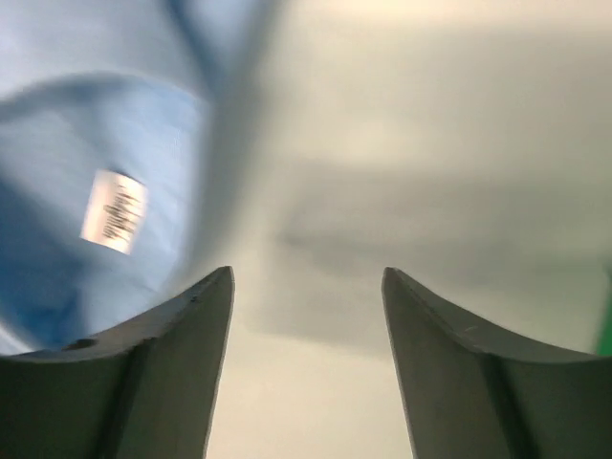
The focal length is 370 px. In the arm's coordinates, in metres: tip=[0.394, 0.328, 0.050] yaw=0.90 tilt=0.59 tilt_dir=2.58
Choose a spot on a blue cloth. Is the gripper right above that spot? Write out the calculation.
Blue cloth: pixel (111, 86)
Spot straight below the gripper: (311, 238)
Error right in the image ≈ -0.087 m
Error up in the image ≈ 0.070 m
Image right, in the arm's axes = (cos(yaw), sin(yaw)) = (cos(0.90), sin(0.90)) = (0.622, 0.783)
Image up, in the arm's axes = (-sin(yaw), cos(yaw)) = (-0.783, 0.622)
Move = error right * image right + error up * image up = -0.087 * (0.622, 0.783) + 0.070 * (-0.783, 0.622) = (-0.109, -0.025) m
Target = tip + move = (0.394, 0.328) + (-0.109, -0.025) = (0.285, 0.303) m
Length of the move = sqrt((-0.109)^2 + (-0.025)^2) = 0.112 m
Lined up (within 0.02 m)? 0.112 >= 0.02, so no
